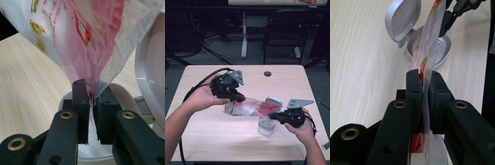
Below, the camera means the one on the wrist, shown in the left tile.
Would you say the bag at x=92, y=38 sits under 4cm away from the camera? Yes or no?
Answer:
no
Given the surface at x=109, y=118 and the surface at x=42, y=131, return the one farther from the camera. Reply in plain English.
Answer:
The surface at x=42, y=131 is further.
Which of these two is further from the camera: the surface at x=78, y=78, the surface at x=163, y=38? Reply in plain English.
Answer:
The surface at x=78, y=78, by depth.
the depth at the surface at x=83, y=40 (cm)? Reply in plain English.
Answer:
Its depth is about 9.6cm.
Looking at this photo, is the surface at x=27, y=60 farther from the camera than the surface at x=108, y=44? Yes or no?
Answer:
yes
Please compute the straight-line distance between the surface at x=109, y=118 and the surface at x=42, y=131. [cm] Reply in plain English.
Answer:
Best guess: 19.9cm.
